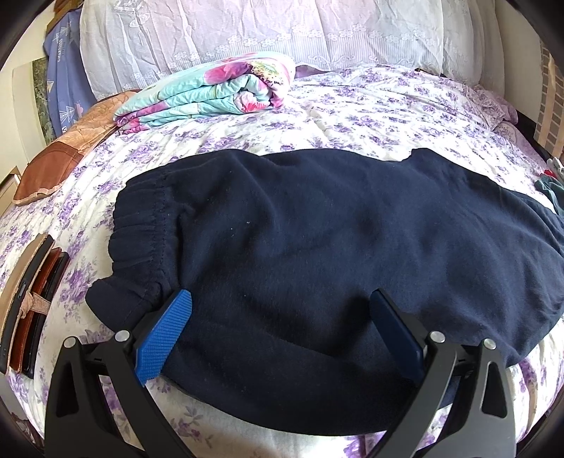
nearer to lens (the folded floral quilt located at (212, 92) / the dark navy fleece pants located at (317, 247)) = dark navy fleece pants
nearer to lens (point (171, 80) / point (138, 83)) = point (171, 80)
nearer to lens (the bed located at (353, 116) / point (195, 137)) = point (195, 137)
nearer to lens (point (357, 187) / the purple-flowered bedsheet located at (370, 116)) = point (357, 187)
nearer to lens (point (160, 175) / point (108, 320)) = point (108, 320)
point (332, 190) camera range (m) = 0.140
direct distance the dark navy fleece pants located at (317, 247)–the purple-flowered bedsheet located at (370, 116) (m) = 0.399
